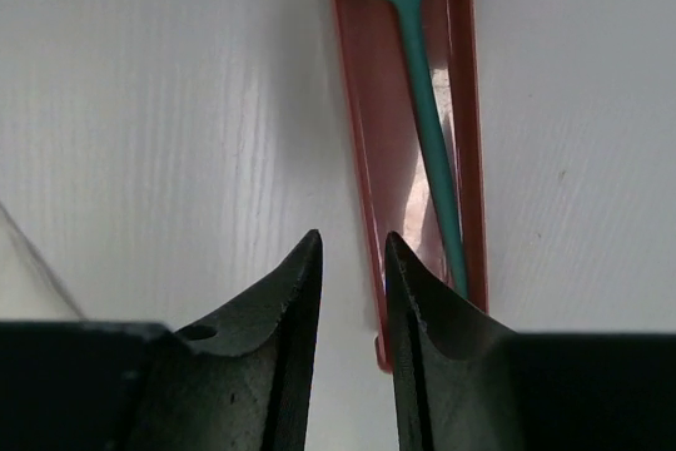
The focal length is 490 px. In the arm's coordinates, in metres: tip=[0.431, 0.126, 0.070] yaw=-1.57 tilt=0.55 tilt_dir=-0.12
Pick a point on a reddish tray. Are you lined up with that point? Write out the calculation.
Reddish tray: pixel (391, 176)
Where the gripper would land: (344, 180)
Error right in the picture ≈ 0.019 m
Error up in the picture ≈ 0.002 m
Picture right, in the arm's axes = (cos(yaw), sin(yaw)) = (cos(-1.57), sin(-1.57)) = (0.001, -1.000)
Picture up, in the arm's axes = (-sin(yaw), cos(yaw)) = (1.000, 0.001)
Move = error right × picture right + error up × picture up = 0.019 × (0.001, -1.000) + 0.002 × (1.000, 0.001) = (0.002, -0.019) m
New position = tip + move = (0.431, 0.126) + (0.002, -0.019) = (0.433, 0.107) m
Distance to move = √(0.002² + (-0.019)²) = 0.019 m
Lined up (within 0.02 m)? 0.019 < 0.02, so yes
